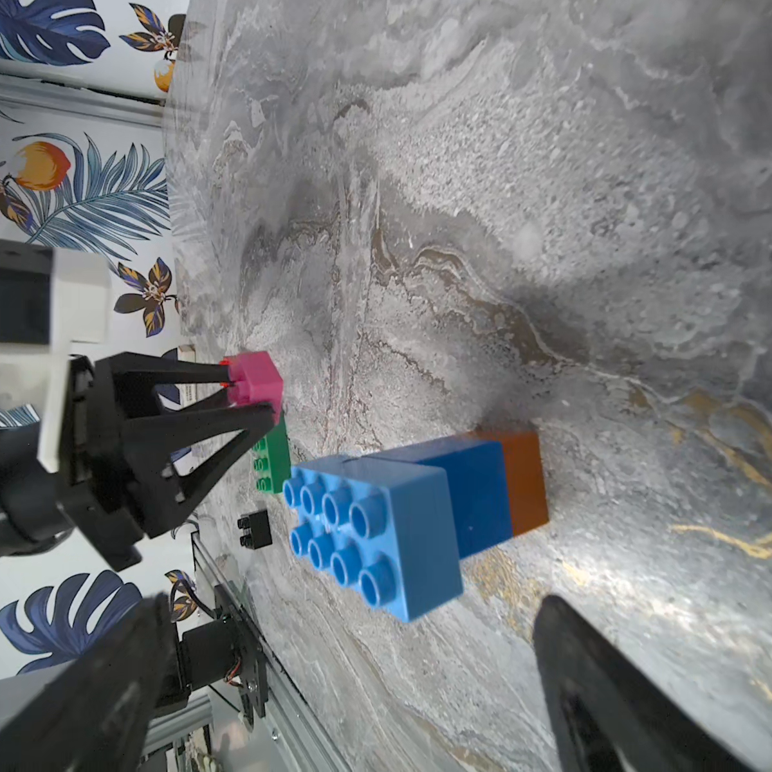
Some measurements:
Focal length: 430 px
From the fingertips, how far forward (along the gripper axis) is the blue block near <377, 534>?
1.8 cm.
